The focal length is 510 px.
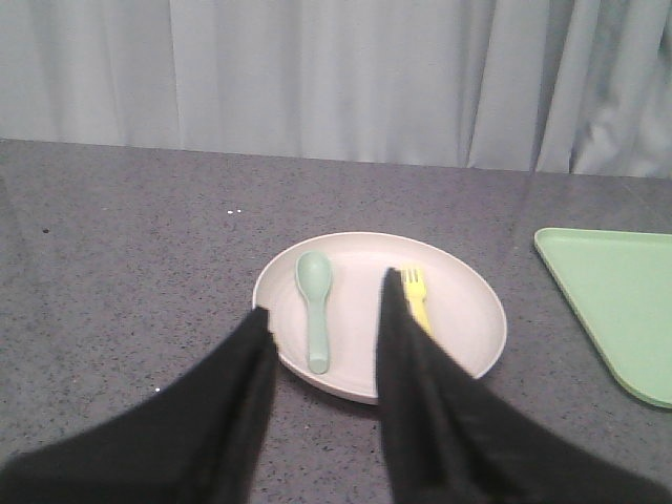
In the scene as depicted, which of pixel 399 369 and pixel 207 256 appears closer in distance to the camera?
pixel 399 369

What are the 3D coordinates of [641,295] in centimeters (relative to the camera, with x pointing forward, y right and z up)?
(53.8, 31.5, -6.9)

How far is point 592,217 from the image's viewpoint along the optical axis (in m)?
0.69

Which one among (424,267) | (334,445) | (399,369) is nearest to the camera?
(399,369)

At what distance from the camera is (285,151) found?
0.80m

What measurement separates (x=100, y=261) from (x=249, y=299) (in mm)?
168

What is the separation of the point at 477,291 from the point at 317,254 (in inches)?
6.35

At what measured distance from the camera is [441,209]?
2.256 ft

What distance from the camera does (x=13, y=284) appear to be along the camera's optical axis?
499 millimetres

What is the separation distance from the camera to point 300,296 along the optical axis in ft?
1.64

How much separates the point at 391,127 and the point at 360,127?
0.05 m

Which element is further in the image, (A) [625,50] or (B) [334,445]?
(A) [625,50]

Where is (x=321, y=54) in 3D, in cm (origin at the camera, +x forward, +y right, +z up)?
(72.5, -2.1, 24.5)

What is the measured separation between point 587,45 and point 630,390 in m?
0.49

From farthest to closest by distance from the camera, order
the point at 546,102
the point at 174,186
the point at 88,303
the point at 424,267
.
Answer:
1. the point at 546,102
2. the point at 174,186
3. the point at 424,267
4. the point at 88,303

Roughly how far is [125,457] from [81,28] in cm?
78.0

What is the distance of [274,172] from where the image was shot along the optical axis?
0.75m

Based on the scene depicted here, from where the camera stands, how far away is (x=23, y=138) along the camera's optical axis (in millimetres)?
793

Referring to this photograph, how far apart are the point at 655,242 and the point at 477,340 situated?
0.33 meters

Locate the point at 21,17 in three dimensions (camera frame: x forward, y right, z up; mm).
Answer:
(701, -427, 286)

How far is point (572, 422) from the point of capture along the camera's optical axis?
15.69 inches

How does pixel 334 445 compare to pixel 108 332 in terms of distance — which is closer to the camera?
pixel 334 445

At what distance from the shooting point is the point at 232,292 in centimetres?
51.0
